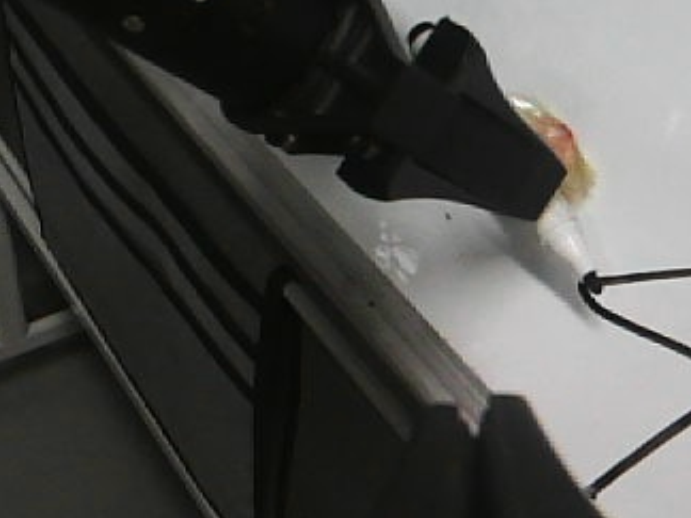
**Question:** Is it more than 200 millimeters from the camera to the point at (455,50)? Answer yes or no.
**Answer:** Yes.

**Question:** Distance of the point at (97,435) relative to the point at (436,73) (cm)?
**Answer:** The distance from the point at (436,73) to the point at (97,435) is 118.7 centimeters.

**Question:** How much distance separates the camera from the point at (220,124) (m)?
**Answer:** The point at (220,124) sits 0.454 meters from the camera.

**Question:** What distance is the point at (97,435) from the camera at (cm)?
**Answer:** The range from the camera to the point at (97,435) is 139.4 centimeters.

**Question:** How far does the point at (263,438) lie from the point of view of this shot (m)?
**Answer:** Looking through the camera, the point at (263,438) is about 0.665 meters away.

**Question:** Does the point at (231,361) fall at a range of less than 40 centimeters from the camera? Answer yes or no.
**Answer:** No.

